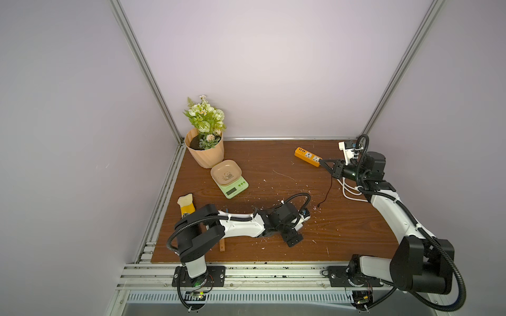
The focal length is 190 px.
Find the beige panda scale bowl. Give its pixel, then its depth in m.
(226, 172), 1.028 m
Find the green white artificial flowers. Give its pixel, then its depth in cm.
(209, 121), 94.0 cm
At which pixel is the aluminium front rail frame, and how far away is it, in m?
(239, 276), 0.766 m
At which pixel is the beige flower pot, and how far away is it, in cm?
(214, 157), 99.2 cm
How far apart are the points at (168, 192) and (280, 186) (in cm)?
60.4
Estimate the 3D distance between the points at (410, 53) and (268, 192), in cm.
89.3
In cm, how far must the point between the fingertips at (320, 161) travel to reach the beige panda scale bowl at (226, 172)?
49.4
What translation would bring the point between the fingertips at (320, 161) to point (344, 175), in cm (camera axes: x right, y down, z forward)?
6.7, 4.9, -7.4
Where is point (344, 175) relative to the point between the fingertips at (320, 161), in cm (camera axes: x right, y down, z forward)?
6.8, 4.8, -7.4
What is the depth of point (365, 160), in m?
0.66
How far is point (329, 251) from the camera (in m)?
0.81
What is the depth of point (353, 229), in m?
0.88
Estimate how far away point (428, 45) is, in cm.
77.8
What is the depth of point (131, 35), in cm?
78.3
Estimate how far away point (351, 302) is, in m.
0.70
